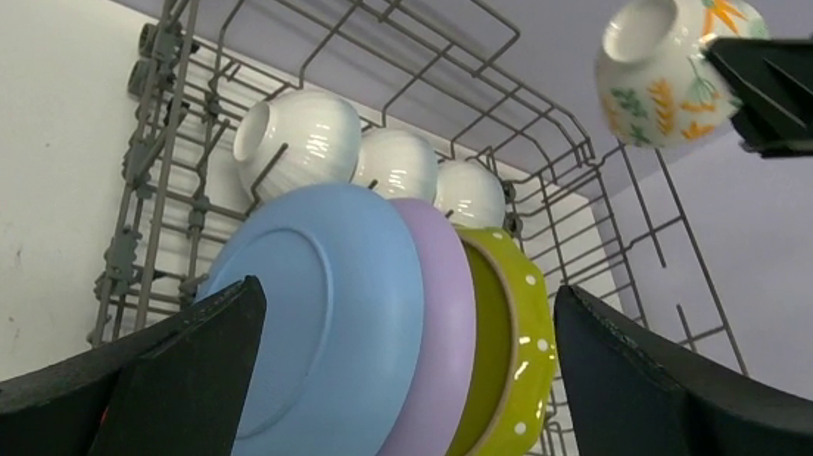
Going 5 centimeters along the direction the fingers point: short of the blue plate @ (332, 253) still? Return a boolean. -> True
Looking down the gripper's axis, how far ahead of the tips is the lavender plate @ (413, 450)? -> It's 1.4 centimeters.
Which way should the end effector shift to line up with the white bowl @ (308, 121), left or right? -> That's left.
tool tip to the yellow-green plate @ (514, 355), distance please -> Roughly 19.7 centimeters.
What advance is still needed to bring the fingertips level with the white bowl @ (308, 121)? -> About 25.8 centimeters along the axis.
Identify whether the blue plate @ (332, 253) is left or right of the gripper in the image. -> Easy: left.
